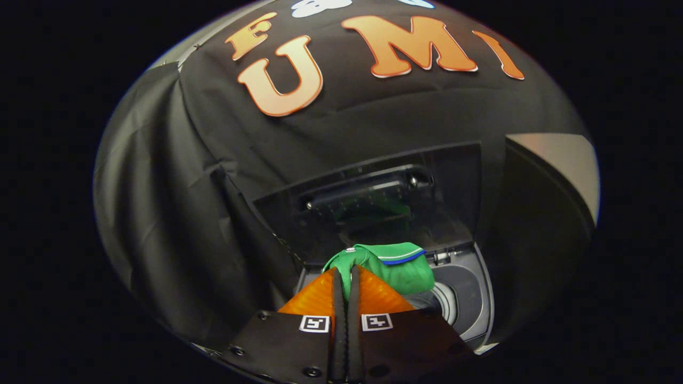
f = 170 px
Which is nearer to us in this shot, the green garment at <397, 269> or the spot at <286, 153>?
The green garment at <397, 269>.

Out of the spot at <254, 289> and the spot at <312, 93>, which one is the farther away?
The spot at <254, 289>.

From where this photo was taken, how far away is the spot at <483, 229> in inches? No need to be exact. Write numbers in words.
Twenty-four inches.

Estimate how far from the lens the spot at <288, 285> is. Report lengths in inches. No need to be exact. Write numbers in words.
Twenty-nine inches.

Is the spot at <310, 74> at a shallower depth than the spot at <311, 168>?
Yes.

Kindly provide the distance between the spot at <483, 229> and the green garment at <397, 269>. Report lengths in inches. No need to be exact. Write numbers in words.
Twenty-nine inches.

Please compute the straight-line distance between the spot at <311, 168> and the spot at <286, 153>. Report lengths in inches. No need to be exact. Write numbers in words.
Five inches.

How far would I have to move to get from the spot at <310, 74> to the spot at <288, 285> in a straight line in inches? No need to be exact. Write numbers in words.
Forty inches.

